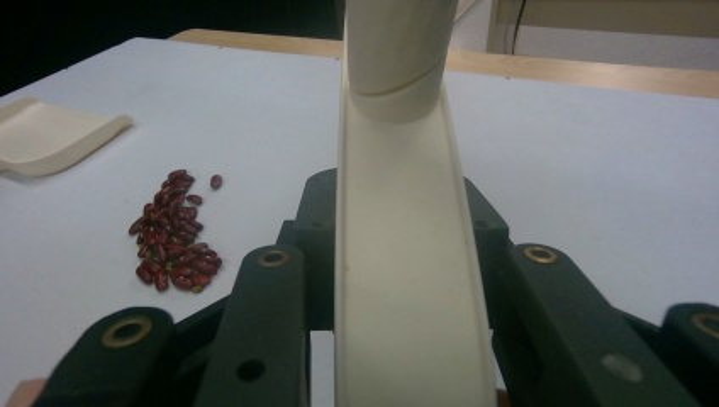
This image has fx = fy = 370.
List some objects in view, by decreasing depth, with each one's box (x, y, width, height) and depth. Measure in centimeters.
- cream plastic tray: [0, 97, 132, 79]; 38.9 cm
- red bean: [144, 231, 12, 15]; 25.5 cm
- red bean: [164, 246, 21, 15]; 23.9 cm
- red bean: [136, 266, 17, 19]; 23.1 cm
- red bean: [192, 261, 25, 14]; 23.1 cm
- red bean: [171, 265, 22, 11]; 23.0 cm
- red bean: [154, 273, 16, 19]; 22.6 cm
- red bean: [190, 273, 22, 14]; 22.4 cm
- red bean: [170, 276, 23, 14]; 22.4 cm

